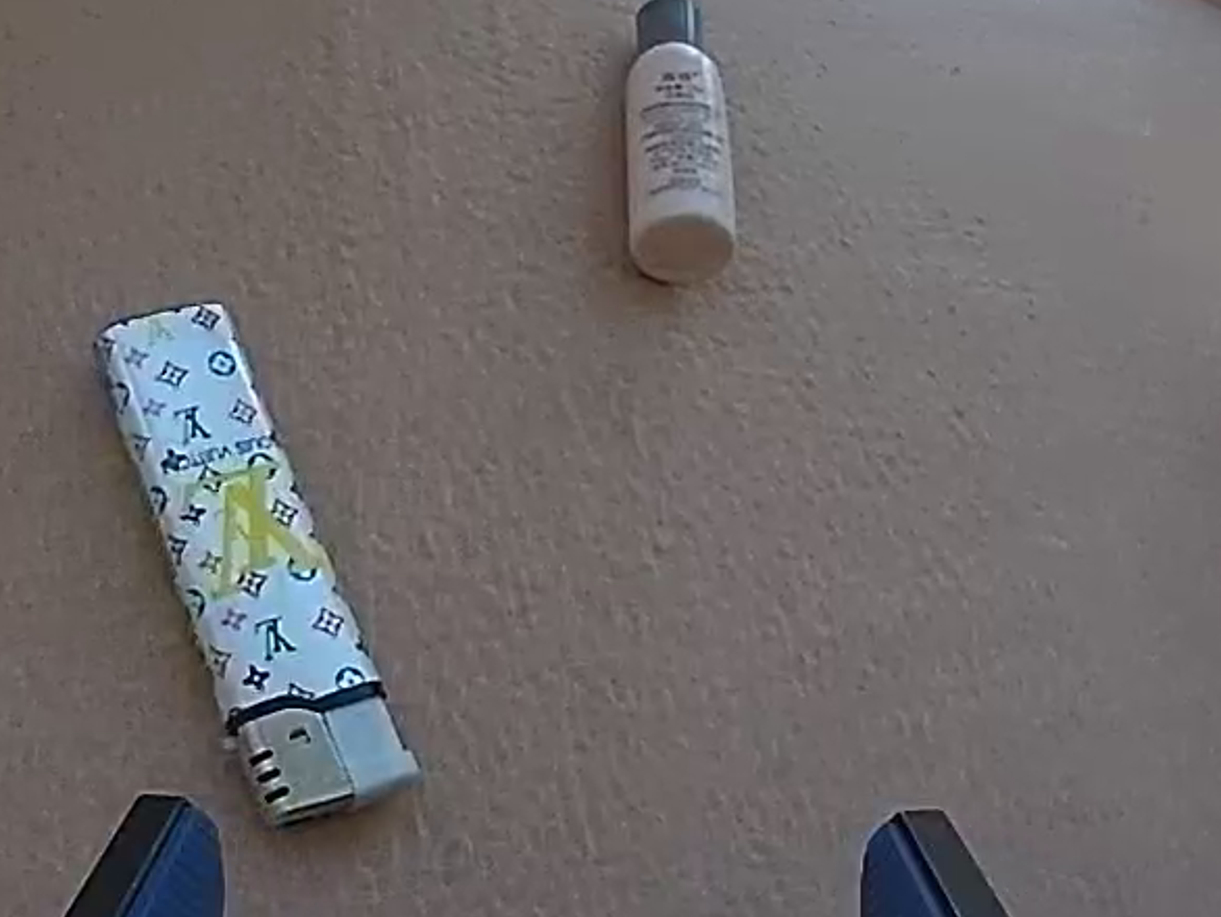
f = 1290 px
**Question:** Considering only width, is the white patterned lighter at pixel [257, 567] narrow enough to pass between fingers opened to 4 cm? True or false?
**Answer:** True

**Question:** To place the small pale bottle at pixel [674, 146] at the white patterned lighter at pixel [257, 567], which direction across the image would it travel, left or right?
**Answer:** left

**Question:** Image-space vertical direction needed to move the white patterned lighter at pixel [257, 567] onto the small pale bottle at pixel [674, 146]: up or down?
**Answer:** up

